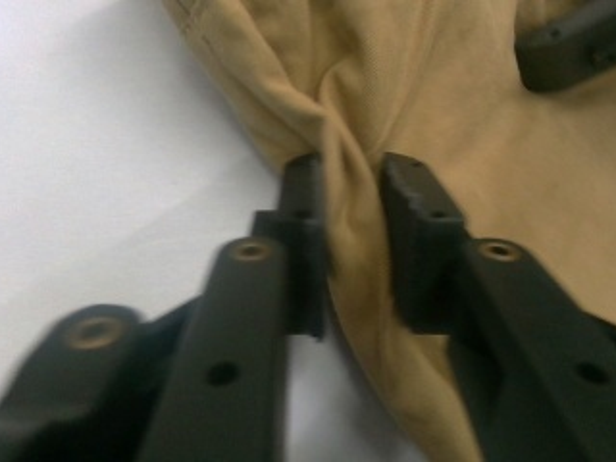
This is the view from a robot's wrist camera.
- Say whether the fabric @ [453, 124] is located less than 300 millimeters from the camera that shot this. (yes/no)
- yes
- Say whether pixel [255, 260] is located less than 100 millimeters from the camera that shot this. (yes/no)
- yes
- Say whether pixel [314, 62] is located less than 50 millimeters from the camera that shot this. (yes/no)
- no
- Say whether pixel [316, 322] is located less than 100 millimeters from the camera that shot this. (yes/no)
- yes
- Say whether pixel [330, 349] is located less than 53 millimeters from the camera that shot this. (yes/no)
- no
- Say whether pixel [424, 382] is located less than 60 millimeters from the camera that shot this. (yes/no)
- no
